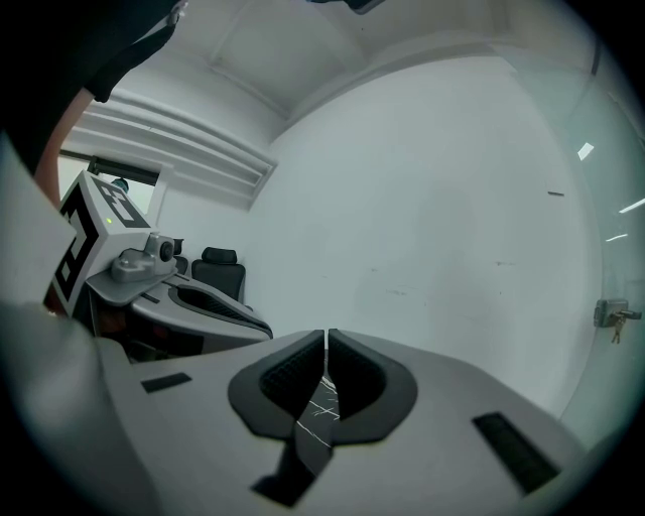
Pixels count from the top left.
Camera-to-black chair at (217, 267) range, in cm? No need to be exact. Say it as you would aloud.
one hundred twenty-five centimetres
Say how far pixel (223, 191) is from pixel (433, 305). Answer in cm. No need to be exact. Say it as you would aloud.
one hundred eighty-six centimetres
